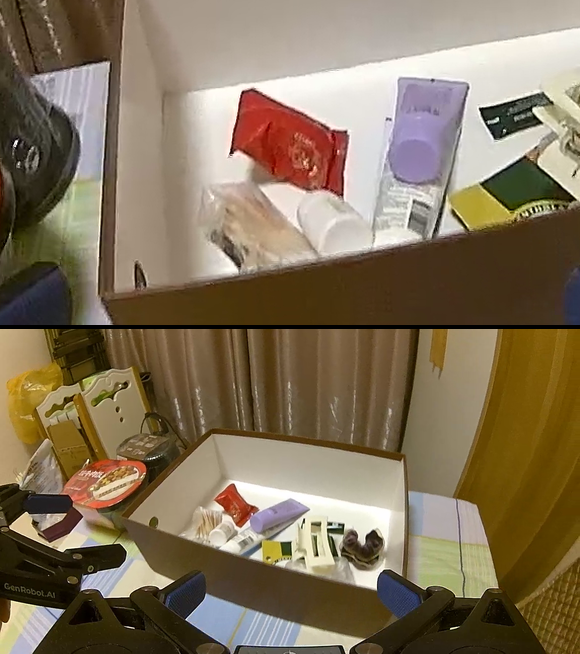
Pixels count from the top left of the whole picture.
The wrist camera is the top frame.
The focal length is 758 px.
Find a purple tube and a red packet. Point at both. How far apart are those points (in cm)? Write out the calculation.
Purple tube: pixel (418, 148), depth ≈ 38.6 cm
Red packet: pixel (286, 140), depth ≈ 41.1 cm
Gap in the image plane ≈ 6.9 cm
Depth gap = 41.1 − 38.6 = 2.5 cm
Straight-line distance = √(gap in the image plane² + depth gap²) = √(6.9² + 2.5²) = 7.3 cm
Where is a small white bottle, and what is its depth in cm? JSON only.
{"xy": [332, 223], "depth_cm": 35.2}
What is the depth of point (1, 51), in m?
0.417
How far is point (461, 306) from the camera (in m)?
0.270
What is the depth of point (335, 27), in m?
0.477
